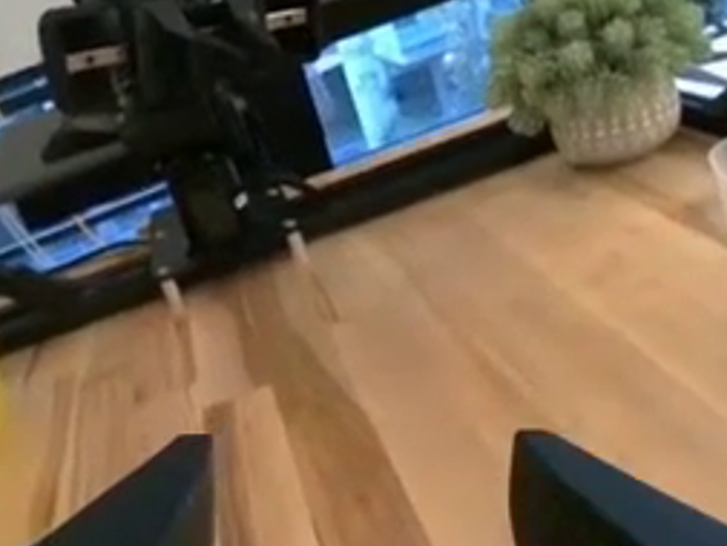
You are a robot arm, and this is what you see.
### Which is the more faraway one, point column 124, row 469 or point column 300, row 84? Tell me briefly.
Point column 300, row 84 lies farther out.

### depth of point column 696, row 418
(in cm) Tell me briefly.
Close to 40.9 centimeters.

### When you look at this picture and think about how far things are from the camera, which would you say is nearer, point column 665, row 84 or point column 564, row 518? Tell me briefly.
That would be point column 564, row 518.

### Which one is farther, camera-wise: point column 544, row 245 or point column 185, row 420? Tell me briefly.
It would be point column 544, row 245.

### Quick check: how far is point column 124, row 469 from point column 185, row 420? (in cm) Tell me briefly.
About 5.0 centimeters.

